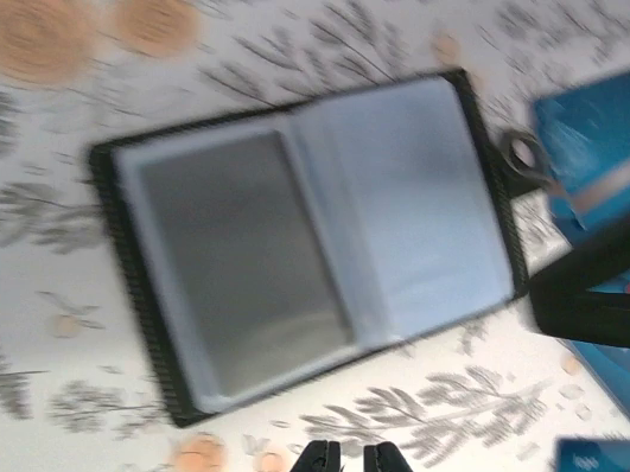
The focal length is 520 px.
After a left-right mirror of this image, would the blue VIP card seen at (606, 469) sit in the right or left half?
left
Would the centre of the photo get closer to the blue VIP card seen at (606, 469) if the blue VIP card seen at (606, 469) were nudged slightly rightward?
no
